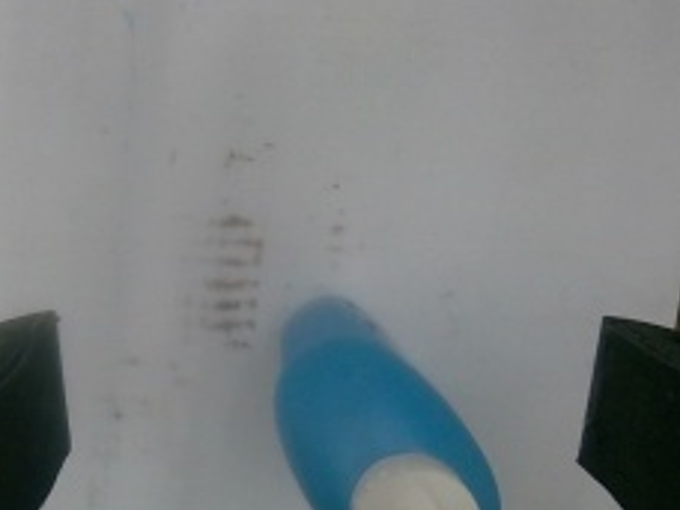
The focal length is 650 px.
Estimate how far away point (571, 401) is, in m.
0.349
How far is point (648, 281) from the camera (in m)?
0.340
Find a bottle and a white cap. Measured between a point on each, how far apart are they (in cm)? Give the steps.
Bottle: at (389, 463), depth ~ 17.5 cm
White cap: at (416, 508), depth ~ 16.3 cm
Offset in the image plane ~ 0.9 cm
Depth offset = 17.5 - 16.3 = 1.2 cm
Distance = sqrt(offset in the image plane**2 + depth offset**2) = sqrt(0.9**2 + 1.2**2) = 1.5 cm
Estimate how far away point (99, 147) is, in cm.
34.9
